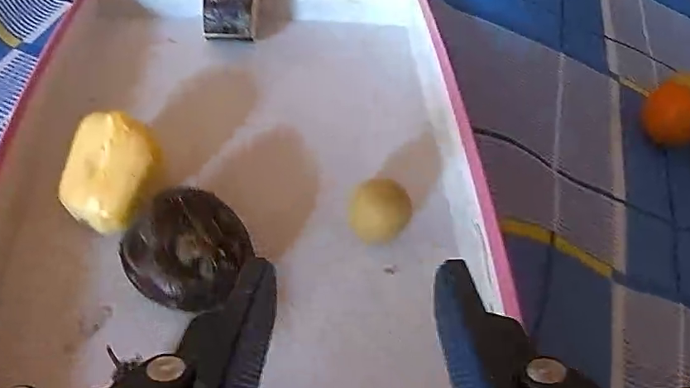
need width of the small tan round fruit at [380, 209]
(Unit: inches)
1.0 inches
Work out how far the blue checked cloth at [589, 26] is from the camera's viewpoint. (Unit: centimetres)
34.4 centimetres
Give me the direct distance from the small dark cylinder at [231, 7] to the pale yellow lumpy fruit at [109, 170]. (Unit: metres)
0.108 metres
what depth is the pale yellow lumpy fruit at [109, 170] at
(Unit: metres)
0.170 metres
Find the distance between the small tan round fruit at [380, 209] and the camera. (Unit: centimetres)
18.4 centimetres
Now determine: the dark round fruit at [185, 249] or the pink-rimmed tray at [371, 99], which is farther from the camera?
The pink-rimmed tray
